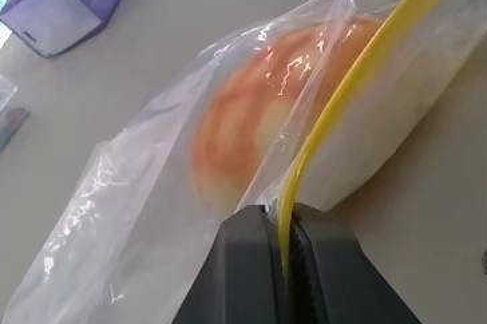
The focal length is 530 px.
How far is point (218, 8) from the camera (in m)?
0.35
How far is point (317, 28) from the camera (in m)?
0.19
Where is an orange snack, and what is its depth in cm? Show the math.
Location: (246, 115)
Endpoints: (194, 182), (350, 20)
Size in the image = √((350 - 194)² + (182 - 20)²) = 225 px
Actual size ≈ 8.1 cm
Distance from the camera = focal length × actual size / size in the image = 530 × 8.1 / 225 = 19.1 cm
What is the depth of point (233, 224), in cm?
8.4
